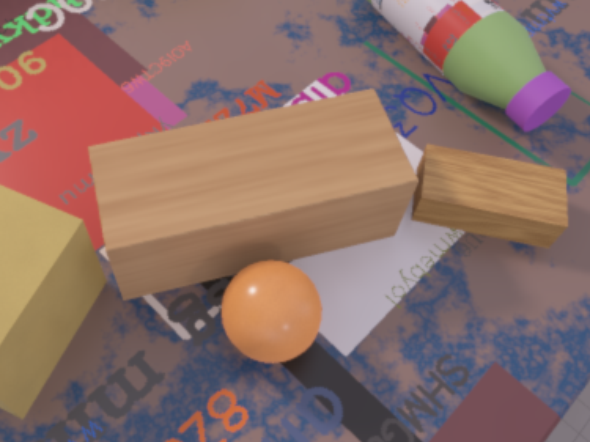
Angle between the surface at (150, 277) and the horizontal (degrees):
90
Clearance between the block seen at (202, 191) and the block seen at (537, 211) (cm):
1
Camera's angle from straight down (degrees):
29
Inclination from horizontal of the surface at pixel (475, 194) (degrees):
0
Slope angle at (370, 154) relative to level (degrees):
0
